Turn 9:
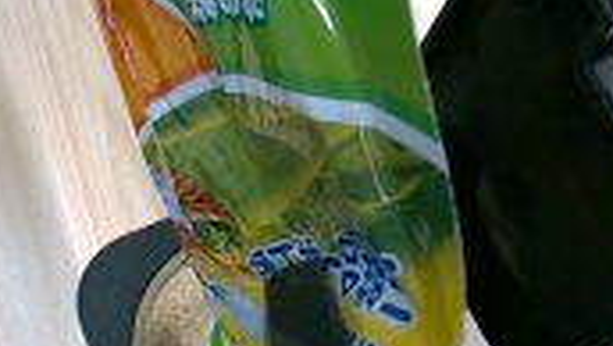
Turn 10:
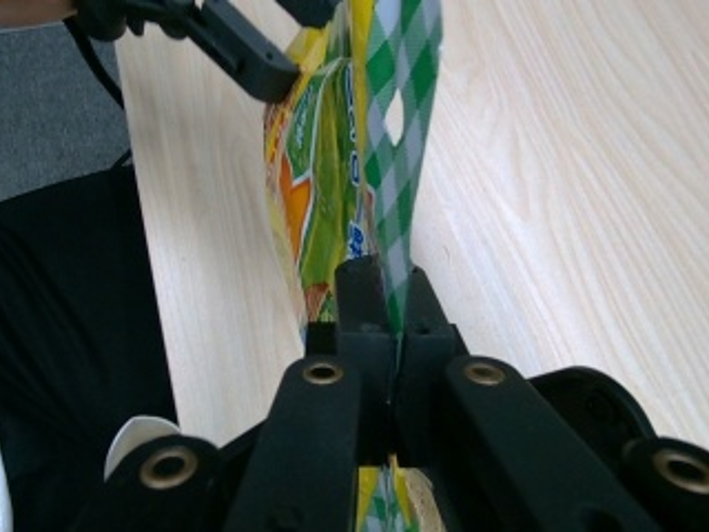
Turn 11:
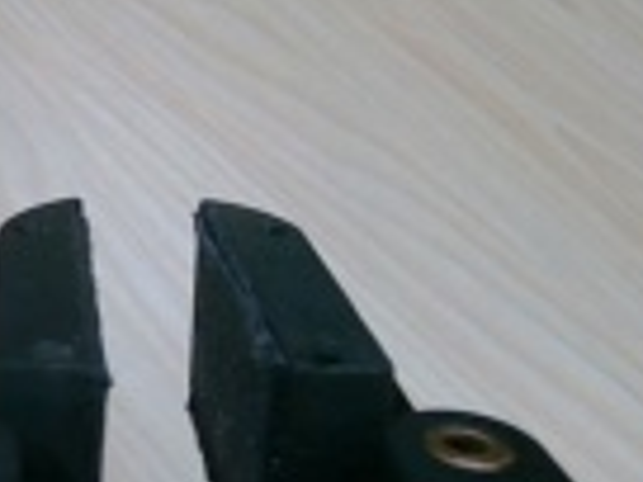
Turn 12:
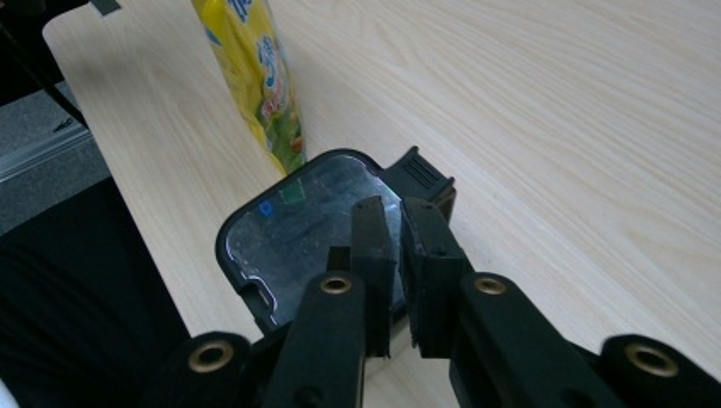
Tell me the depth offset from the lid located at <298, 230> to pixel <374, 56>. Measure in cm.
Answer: 17.2 centimeters
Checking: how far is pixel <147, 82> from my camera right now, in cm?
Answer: 32.0 centimeters
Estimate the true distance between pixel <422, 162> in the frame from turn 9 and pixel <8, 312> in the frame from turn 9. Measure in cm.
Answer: 22.5 centimeters
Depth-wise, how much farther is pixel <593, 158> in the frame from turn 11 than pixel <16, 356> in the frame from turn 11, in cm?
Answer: 33.9 centimeters
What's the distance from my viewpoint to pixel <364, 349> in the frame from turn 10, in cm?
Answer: 7.9 centimeters
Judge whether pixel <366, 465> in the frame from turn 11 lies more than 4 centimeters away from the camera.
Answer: yes
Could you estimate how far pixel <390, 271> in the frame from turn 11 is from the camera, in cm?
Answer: 36.7 centimeters
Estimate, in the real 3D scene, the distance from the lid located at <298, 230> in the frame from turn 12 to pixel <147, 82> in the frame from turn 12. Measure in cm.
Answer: 26.5 centimeters
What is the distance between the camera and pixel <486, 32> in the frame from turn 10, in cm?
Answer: 36.8 centimeters
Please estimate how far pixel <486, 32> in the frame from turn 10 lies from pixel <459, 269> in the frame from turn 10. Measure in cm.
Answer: 19.4 centimeters
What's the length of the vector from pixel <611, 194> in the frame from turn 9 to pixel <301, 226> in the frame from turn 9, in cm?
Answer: 6.5 centimeters
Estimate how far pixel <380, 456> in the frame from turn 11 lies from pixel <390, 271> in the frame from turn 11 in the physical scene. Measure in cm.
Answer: 29.0 centimeters
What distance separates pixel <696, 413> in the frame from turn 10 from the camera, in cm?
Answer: 28.8 centimeters
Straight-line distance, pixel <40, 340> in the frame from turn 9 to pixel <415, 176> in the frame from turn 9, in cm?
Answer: 21.7 centimeters
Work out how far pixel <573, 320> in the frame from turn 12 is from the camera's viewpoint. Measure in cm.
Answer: 20.0 centimeters
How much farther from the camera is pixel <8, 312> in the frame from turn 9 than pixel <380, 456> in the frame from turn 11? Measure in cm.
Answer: 18.7 centimeters
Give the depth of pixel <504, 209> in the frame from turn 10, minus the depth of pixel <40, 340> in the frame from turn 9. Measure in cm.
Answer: 6.0 centimeters
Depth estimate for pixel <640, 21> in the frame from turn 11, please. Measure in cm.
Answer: 45.7 centimeters
